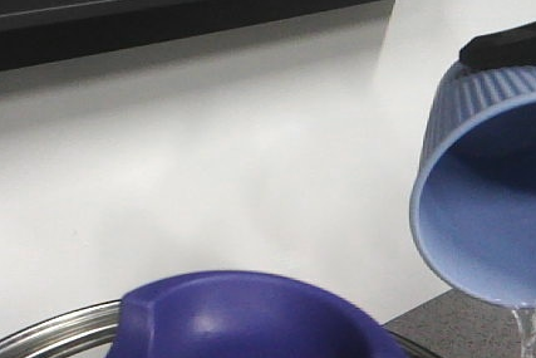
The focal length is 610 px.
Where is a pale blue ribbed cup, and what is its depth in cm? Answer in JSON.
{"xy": [525, 202], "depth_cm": 26.4}
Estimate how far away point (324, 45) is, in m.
0.440
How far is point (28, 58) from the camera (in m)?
0.276
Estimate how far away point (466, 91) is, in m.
0.236
